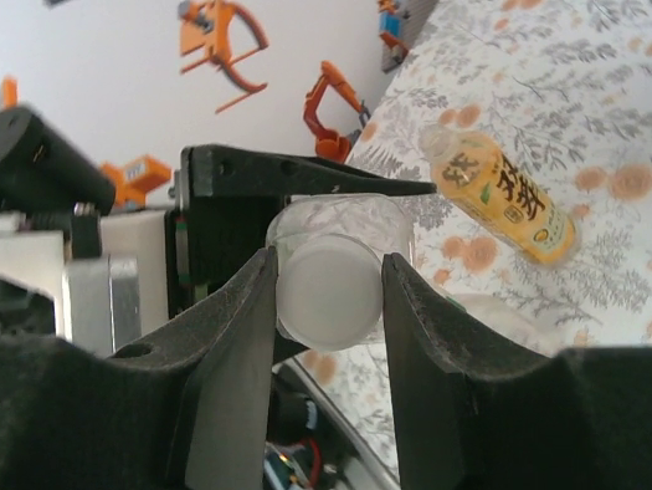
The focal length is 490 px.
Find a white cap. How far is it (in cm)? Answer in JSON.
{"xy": [324, 312], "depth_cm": 14.1}
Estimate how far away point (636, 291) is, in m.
0.425
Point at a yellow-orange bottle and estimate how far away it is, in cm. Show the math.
Position in the image: (502, 198)
Opposite edges: (473, 218), (518, 172)
Apparent size = sqrt((518 - 473)^2 + (218 - 172)^2) = 64 px
Actual size: about 5.4 cm
Depth = focal length * actual size / apparent size = 490 * 5.4 / 64 = 41.3 cm
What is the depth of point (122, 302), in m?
0.161
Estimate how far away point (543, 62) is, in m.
0.635
